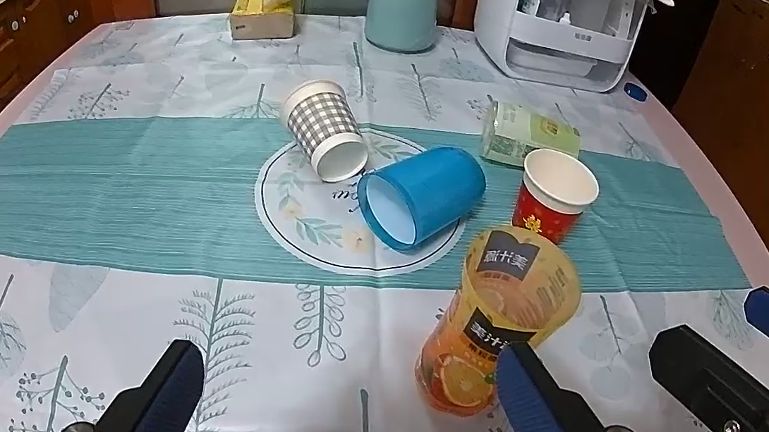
Vertical direction of the yellow tissue box at 266,13 from the blue cup at 422,195 in the frame: up
To reach the horizontal middle of the picture, the green box at 533,129 must slide left.
For the checked paper cup at 324,129 versus the teal canister in the camera frame, the vertical direction is down.
Distance to the camera of the green box at 533,129, compared with the orange plastic cup at 496,321: farther.
Pushing the orange plastic cup at 496,321 to the red paper cup at 554,195 moves it, in depth from the camera, farther
Sliding the green box at 533,129 over to the orange plastic cup at 496,321 would move it in the image in this vertical direction: down.
In camera directions, the yellow tissue box at 266,13 must be moved to the red paper cup at 554,195 by 28.8 cm to the right, 31.4 cm down and 29.6 cm back.
